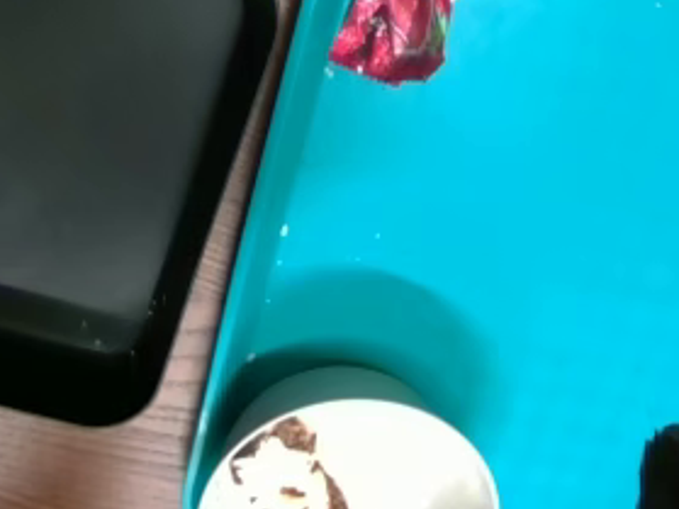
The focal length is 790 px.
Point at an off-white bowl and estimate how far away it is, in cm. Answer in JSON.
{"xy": [349, 400], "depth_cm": 30.8}
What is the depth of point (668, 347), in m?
0.353
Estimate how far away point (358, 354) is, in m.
0.344
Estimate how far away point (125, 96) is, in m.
0.304
